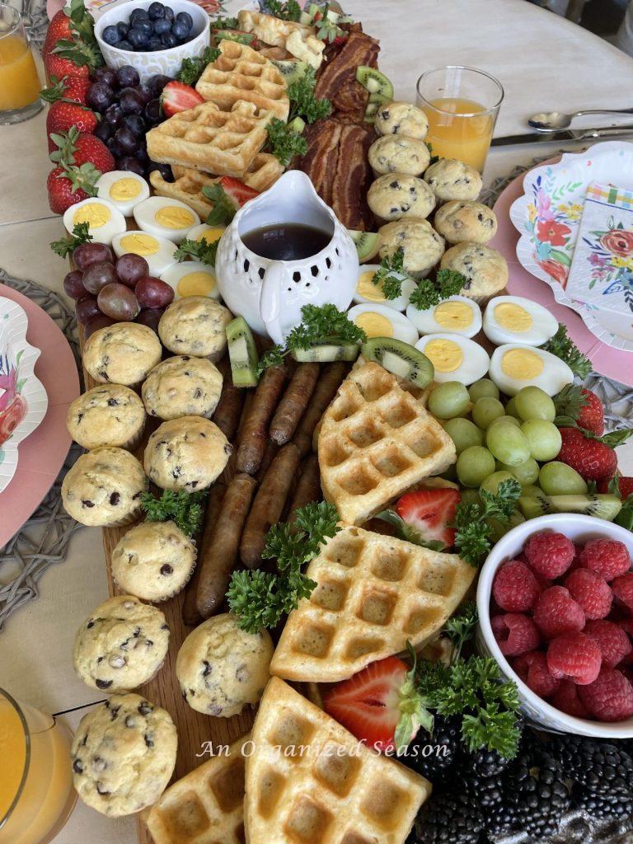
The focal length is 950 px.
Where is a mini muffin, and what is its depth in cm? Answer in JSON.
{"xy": [124, 754], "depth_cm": 41.6}
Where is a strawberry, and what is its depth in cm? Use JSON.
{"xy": [380, 705], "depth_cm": 42.1}
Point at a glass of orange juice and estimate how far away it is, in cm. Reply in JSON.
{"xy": [460, 111], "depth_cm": 71.1}
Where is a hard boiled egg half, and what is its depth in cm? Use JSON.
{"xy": [528, 370], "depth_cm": 53.9}
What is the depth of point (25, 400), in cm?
57.1
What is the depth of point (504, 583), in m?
0.430
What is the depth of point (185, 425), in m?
0.501
